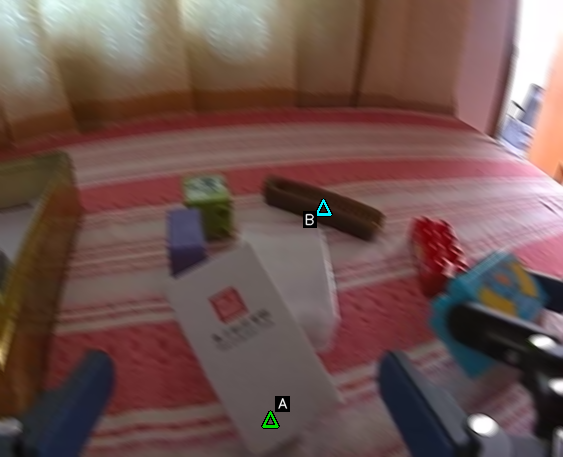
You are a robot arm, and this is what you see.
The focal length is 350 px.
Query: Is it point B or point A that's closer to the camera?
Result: point A
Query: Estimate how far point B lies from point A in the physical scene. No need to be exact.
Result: around 172 mm
